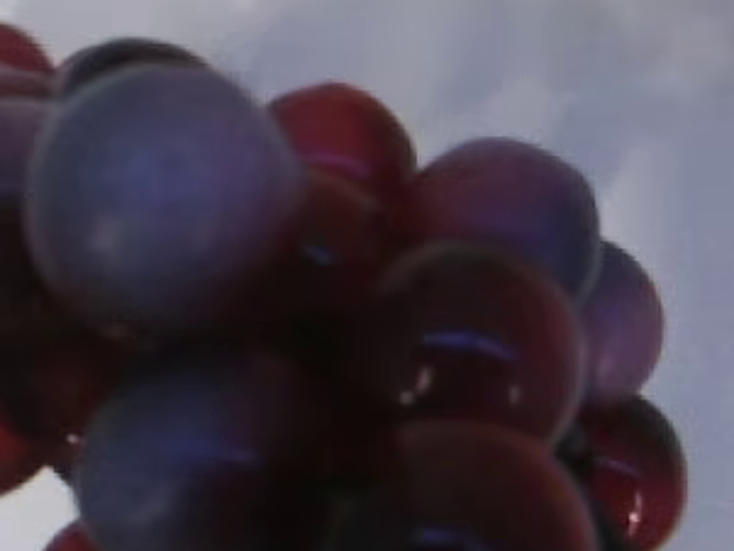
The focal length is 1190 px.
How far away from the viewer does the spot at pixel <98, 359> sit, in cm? 10.4
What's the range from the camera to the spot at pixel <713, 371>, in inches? 9.4
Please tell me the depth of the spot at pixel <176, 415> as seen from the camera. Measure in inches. 3.6
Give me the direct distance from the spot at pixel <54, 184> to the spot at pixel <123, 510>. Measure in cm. 2.5
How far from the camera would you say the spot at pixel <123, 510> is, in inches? 3.5
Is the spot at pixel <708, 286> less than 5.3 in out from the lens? No
